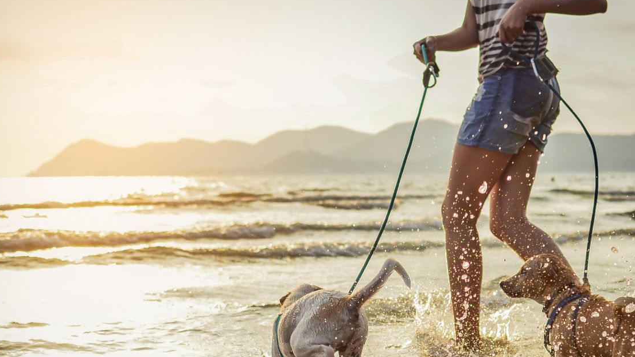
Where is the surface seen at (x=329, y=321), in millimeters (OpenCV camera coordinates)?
(52, 619, 2780)

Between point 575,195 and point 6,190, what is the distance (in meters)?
24.5

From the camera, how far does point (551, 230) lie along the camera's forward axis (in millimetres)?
12519

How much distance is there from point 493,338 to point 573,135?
1388mm

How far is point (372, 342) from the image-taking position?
4183mm

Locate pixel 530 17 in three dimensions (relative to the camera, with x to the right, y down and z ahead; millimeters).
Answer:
(1055, -798, 3280)

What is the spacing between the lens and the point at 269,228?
39.0 feet

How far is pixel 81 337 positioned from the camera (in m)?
4.25

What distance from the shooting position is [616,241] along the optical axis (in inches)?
420

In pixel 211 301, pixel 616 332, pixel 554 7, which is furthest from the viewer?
pixel 211 301

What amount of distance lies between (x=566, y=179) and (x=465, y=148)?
41706 millimetres

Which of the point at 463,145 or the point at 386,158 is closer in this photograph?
the point at 463,145

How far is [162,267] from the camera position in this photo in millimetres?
7792

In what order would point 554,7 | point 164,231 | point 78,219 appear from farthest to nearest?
point 78,219
point 164,231
point 554,7

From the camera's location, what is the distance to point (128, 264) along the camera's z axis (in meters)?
8.02

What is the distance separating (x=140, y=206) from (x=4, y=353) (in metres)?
15.9

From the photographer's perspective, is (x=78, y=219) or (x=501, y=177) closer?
(x=501, y=177)

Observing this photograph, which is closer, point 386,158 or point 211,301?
point 211,301

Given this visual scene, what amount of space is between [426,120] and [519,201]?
1077 millimetres

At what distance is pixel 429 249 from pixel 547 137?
242 inches

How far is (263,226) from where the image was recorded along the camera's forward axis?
12.1m

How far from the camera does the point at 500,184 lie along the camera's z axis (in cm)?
355

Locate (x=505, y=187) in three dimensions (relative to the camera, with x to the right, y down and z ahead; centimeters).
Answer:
(101, 5, 352)
